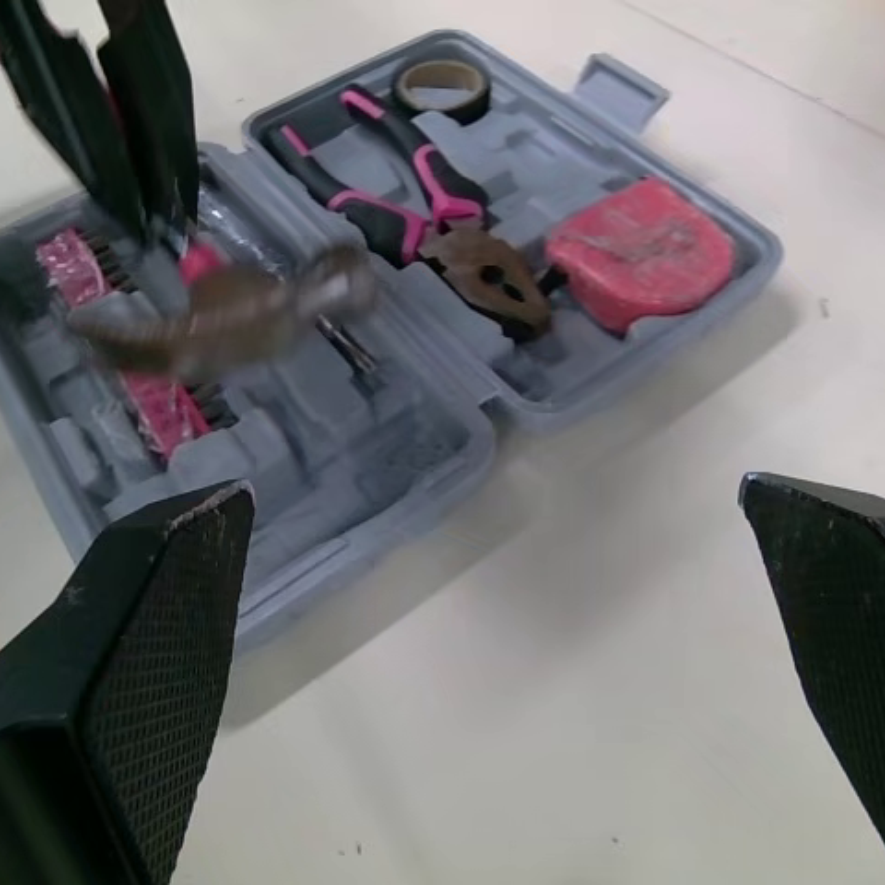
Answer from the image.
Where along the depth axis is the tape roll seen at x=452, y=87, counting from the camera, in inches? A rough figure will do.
13 in
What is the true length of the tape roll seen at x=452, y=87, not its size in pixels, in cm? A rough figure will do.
4 cm
